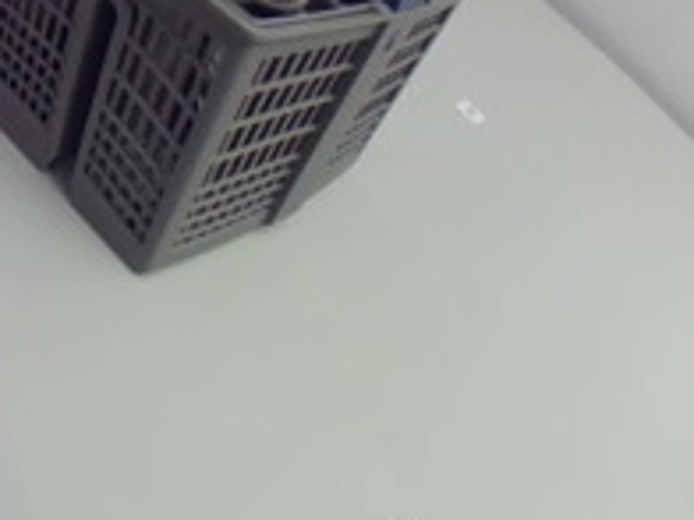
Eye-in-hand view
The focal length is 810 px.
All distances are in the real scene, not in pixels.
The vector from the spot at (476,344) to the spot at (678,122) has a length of 17.1 in.
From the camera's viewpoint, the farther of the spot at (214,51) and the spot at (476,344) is the spot at (476,344).
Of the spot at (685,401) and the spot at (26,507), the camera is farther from the spot at (685,401).
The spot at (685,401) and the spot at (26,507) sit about 13.5 in from each other.
